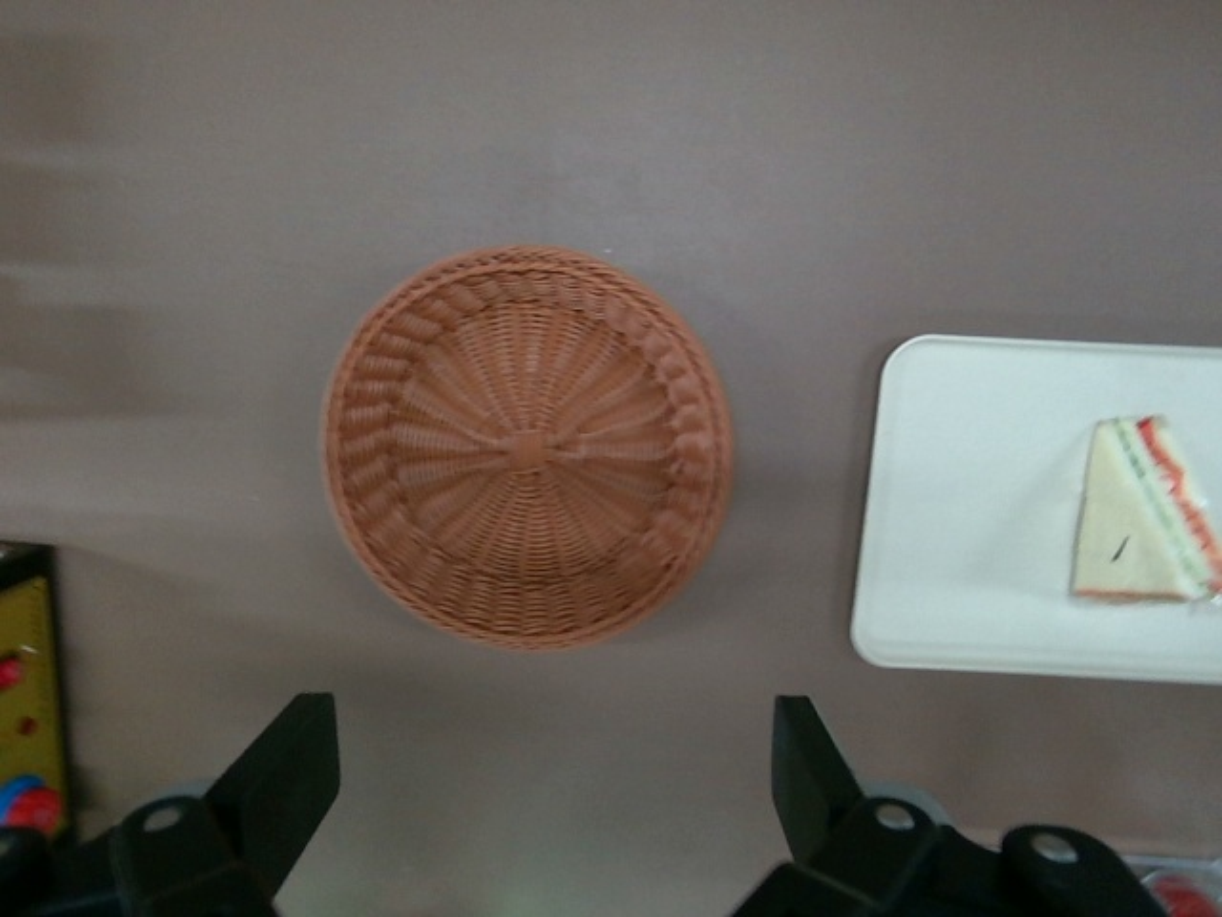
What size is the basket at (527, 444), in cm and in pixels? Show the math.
True span ≈ 28.8 cm
Edges: (325, 447), (730, 447)
Span in the image = 730 - 325 = 405 px
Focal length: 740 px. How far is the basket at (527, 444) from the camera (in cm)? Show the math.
Distance = focal length * true span / span in the image = 740 * 28.8 / 405 = 52.6 cm
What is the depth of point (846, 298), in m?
0.552
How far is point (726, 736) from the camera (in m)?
0.626
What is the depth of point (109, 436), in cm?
58.9
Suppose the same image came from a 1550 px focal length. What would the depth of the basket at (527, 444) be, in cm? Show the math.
Distance = focal length * true span / span in the image = 1550 * 28.8 / 405 = 110.2 cm
